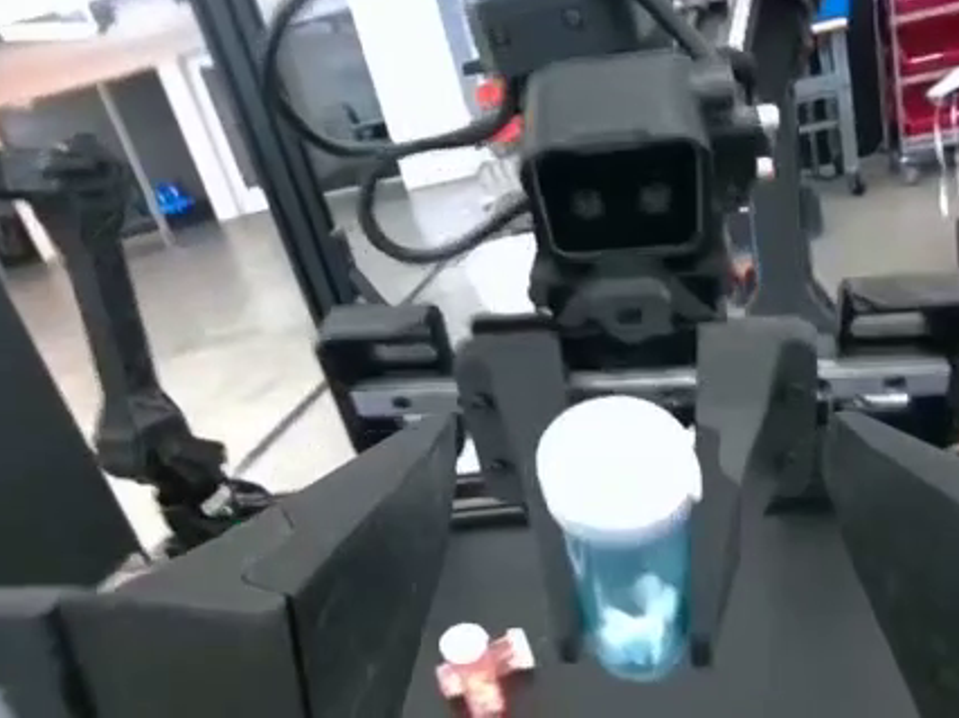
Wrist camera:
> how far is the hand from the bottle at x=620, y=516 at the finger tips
From the end effector fingertips to the bottle at x=620, y=516 it is 0.016 m.
